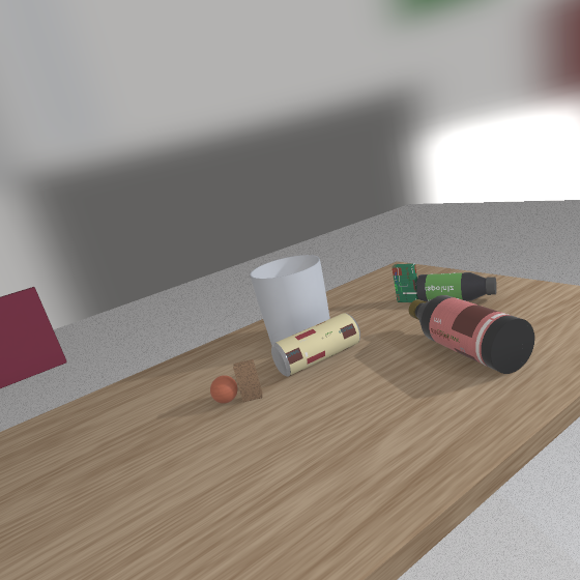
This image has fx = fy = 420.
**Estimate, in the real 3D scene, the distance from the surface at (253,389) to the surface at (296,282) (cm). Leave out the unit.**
18

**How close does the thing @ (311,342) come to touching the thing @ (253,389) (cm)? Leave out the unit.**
4

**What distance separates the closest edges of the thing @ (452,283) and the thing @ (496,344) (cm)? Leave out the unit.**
8

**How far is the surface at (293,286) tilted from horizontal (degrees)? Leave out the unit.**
89

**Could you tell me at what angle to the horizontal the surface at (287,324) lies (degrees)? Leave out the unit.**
87

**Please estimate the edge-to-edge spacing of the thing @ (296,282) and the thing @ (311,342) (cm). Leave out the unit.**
1

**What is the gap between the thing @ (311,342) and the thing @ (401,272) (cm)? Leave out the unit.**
16

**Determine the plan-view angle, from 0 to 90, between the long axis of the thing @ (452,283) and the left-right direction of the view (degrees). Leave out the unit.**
30

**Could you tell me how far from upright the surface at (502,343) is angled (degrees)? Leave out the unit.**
0

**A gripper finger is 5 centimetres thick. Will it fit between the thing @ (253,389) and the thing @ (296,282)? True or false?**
True.

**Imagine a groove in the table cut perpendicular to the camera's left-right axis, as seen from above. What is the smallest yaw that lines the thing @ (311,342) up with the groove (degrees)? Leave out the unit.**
66

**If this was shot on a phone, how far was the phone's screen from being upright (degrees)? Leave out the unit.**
18

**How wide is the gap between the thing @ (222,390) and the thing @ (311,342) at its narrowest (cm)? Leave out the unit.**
7

